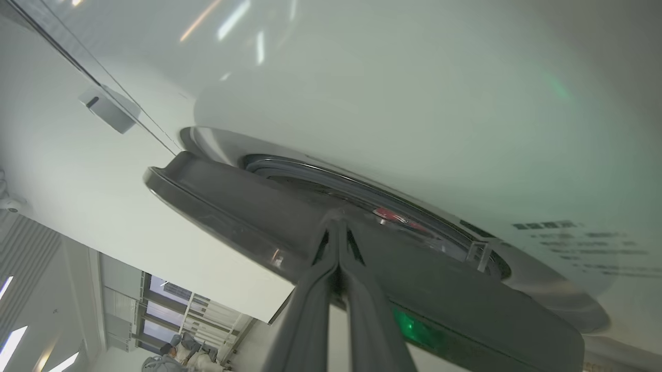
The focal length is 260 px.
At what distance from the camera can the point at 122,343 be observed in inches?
121.95

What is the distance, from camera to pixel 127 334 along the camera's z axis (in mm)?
3027

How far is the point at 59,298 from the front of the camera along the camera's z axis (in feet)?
7.196

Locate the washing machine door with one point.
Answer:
(233,207)
